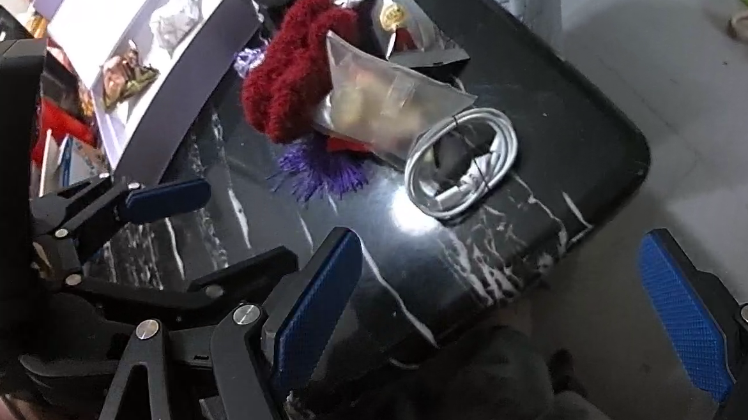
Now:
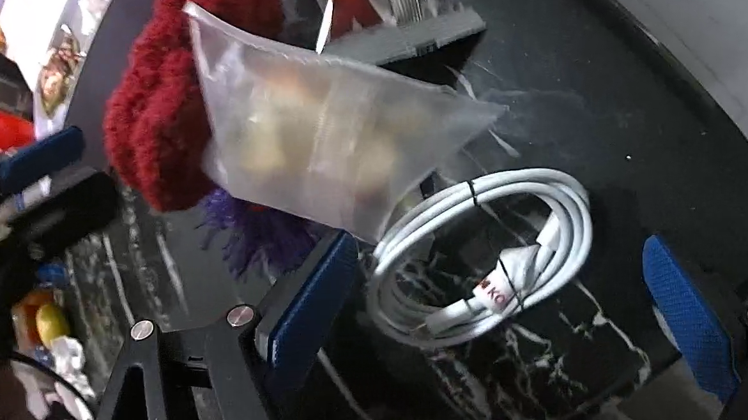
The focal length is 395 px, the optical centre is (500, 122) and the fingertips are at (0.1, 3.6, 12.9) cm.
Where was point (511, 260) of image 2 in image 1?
[478, 160]
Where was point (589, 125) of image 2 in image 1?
[525, 100]
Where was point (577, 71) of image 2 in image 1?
[521, 75]
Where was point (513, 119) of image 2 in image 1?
[483, 99]
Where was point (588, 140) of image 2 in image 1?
[524, 107]
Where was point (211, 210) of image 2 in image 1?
[286, 163]
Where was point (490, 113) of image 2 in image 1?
[471, 99]
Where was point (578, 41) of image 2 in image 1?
[521, 61]
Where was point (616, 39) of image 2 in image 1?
[544, 62]
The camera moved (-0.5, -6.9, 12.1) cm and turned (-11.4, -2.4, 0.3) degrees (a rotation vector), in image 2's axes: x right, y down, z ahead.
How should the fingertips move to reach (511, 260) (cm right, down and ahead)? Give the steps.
Same point in image 1: (478, 160)
Lens distortion: small
Without the rotation = (478, 160) rotated by (11.4, 2.4, -0.3) degrees = (495, 81)
Shift in y = 81 − 260 = -179 px
Pixels from centre = 81 − 122 = -41 px
Depth = (focal length × move down − pixels from centre × move ahead) ÷ shift = (395 × (-6.9) − (-41) × 12.1) ÷ (-179) = (-2725.5 − (-496.1)) ÷ (-179) = -2229.4 ÷ (-179) = 12.5 cm
Right of the camera ≈ 0.4 cm
Down from the camera ≈ 4.6 cm
From the fingertips = (right, down, depth) − fingertips = (0.4, 4.6, 12.5) − (0.1, 3.6, 12.9) = (0.3, 1.0, -0.4) cm
Between the fingers? yes
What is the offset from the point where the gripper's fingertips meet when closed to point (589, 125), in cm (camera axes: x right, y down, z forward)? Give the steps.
Same point in image 1: (525, 100)
Lens distortion: small
Without the rotation = (525, 100) rotated by (11.4, 2.4, -0.3) degrees = (542, 19)
Shift in y = 19 − 125 = -106 px
Pixels from centre = 19 − 122 = -103 px
Depth = (focal length × move down − pixels from centre × move ahead) ÷ shift = (395 × (-6.9) − (-103) × 12.1) ÷ (-106) = (-2725.5 − (-1246.3)) ÷ (-106) = -1479.2 ÷ (-106) = 14.0 cm
Right of the camera = (x − centre x) × depth ÷ focal length = (589 − 500) × 14.0 ÷ 395 = 3.2 cm
Down from the camera = (y − centre y) × depth ÷ focal length = (125 − 122) × 14.0 ÷ 395 = 0.1 cm
From the fingertips = (right, down, depth) − fingertips = (3.2, 0.1, 14.0) − (0.1, 3.6, 12.9) = (3.1, -3.5, 1.1) cm
Between the fingers? no
